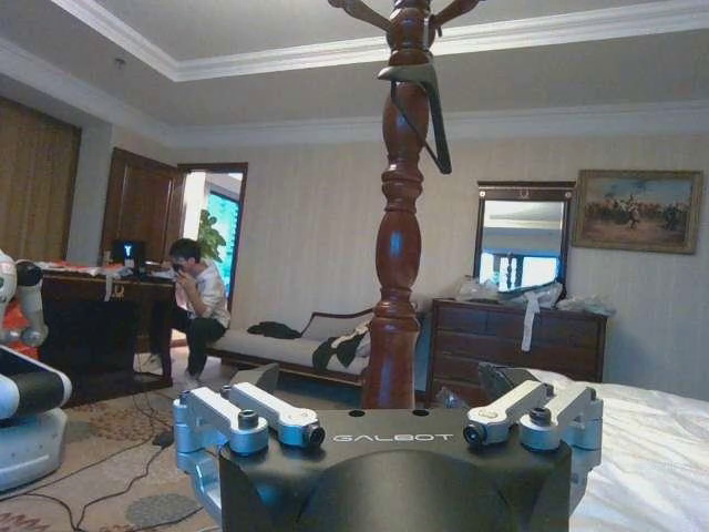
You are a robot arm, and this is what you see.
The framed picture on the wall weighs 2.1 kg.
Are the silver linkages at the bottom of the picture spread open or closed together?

Spread open

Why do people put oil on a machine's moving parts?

Oil reduces friction, so the parts move smoothly and wear out more slowly.

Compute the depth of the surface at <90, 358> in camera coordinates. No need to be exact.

Estimated at 9 ft.

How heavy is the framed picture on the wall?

The framed picture weighs 2.1 kg.

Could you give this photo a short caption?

A robot's view of a bedroom with ornate wooden furniture and a man seated in the background.

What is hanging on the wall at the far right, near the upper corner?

A framed painting

